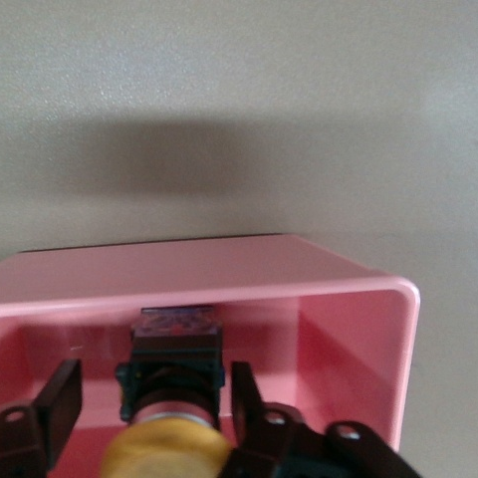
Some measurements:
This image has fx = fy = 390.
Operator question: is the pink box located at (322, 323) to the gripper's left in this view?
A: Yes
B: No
B
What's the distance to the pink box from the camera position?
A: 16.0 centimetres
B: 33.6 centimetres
A
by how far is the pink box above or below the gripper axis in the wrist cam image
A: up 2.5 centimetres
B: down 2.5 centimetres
A
